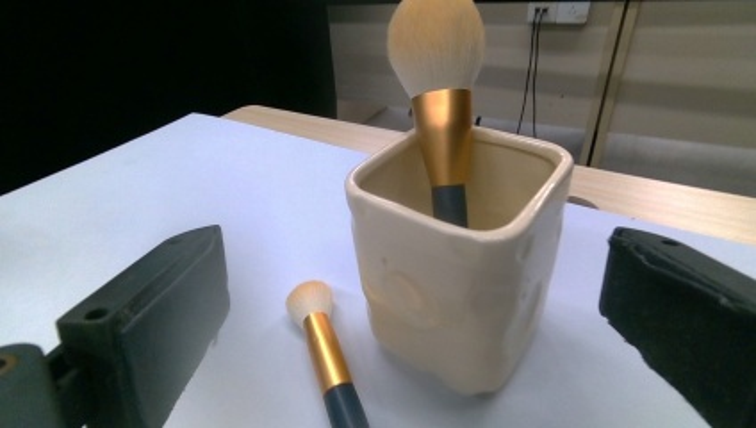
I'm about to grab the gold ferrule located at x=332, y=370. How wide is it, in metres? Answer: My estimate is 0.016 metres.
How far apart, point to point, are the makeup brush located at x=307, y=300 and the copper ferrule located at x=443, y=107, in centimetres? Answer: Looks like 13.3 centimetres.
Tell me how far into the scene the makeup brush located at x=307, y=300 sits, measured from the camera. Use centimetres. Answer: The makeup brush located at x=307, y=300 sits about 22.9 centimetres away.
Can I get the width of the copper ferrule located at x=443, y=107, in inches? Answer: About 1.0 inches across.
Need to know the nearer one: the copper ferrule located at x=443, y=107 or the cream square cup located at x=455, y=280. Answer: The cream square cup.
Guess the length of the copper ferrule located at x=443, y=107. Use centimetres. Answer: It's about 4.5 centimetres long.
